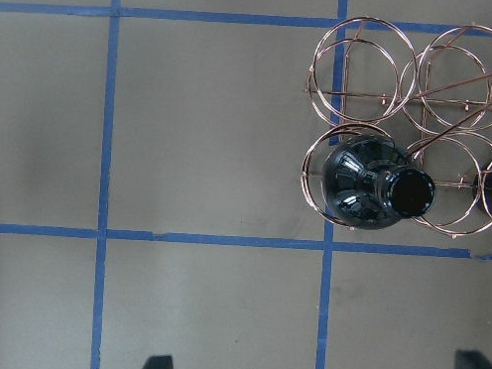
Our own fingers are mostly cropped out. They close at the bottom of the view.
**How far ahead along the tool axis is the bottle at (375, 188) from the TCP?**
Around 11.1 centimetres forward.

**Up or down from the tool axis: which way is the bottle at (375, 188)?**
Move up.

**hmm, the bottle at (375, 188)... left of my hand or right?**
Right, no doubt.

